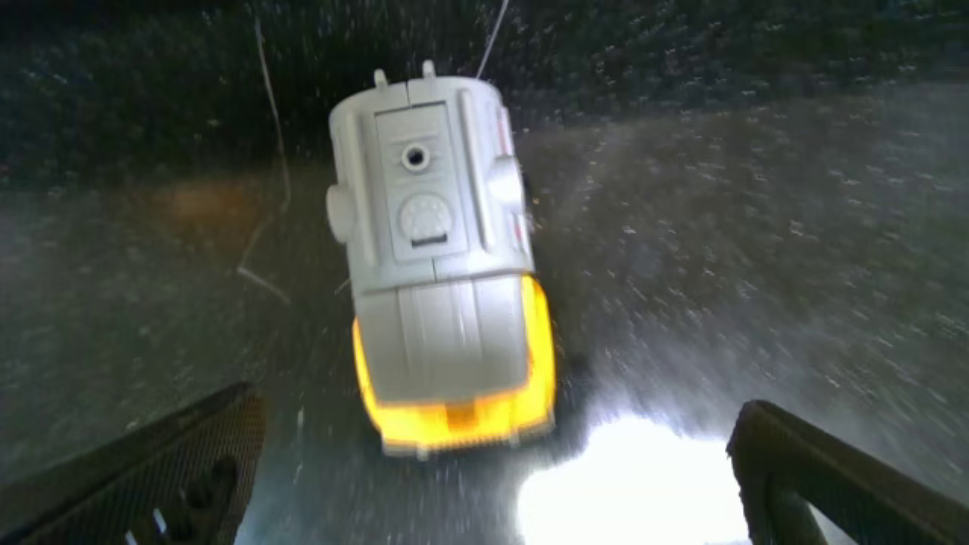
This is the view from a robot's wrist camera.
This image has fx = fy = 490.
Grasp planning: width of the toy car? [centimeters]
4.5
Estimate the actual length of the toy car. [centimeters]
9.7
